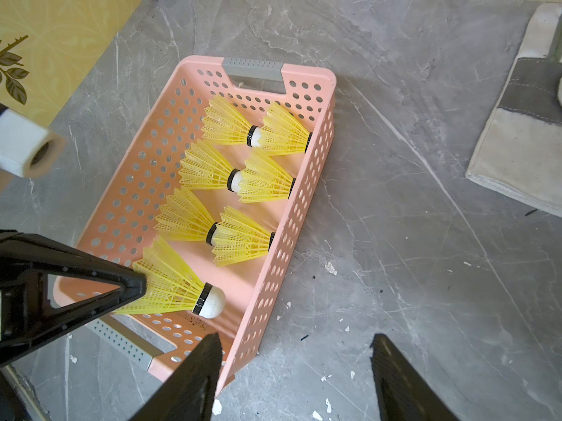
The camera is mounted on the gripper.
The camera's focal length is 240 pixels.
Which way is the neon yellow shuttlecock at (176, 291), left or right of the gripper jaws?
Left
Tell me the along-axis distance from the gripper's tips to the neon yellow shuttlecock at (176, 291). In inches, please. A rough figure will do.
About 3 inches
